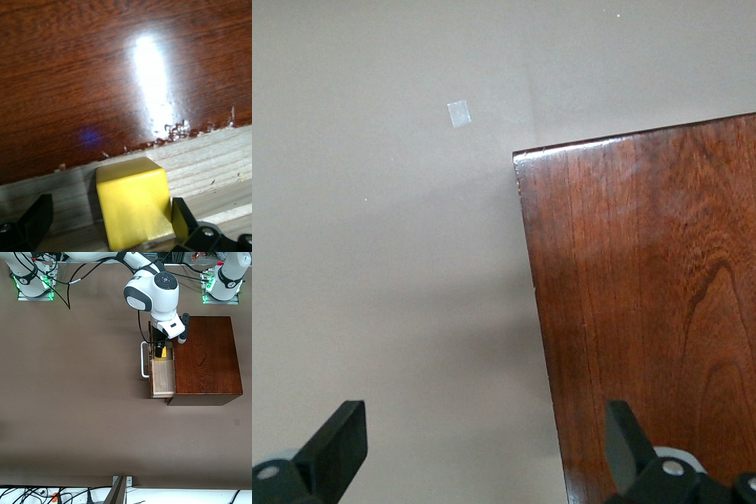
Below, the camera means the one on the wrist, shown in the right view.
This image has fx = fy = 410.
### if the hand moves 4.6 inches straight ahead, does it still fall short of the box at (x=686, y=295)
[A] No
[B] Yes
B

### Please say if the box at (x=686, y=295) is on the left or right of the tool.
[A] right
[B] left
A

